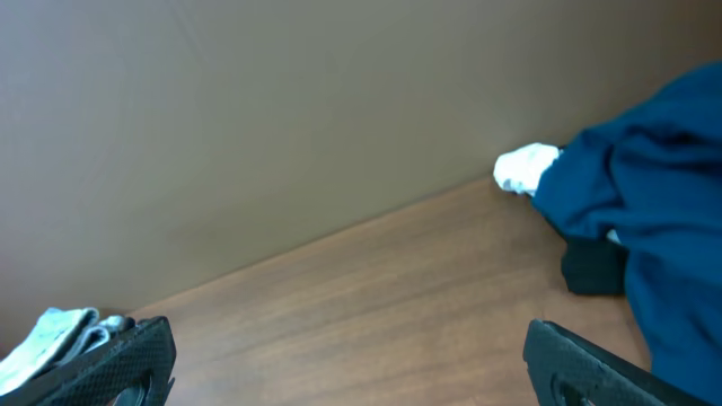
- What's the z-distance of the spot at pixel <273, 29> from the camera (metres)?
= 0.510
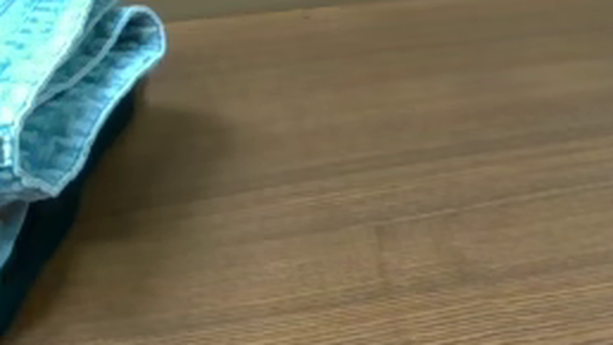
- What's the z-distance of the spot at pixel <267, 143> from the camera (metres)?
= 0.463
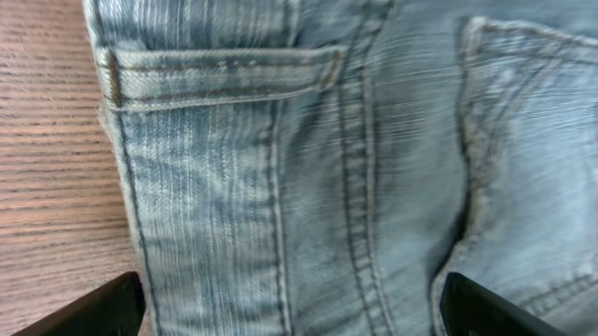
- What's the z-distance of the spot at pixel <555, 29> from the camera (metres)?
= 0.151
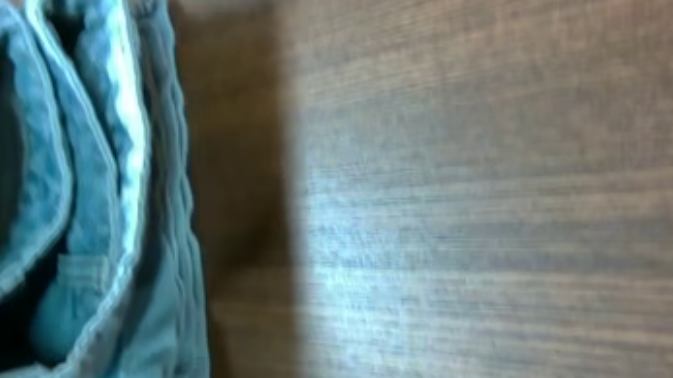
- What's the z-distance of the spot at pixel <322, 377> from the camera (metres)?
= 0.199
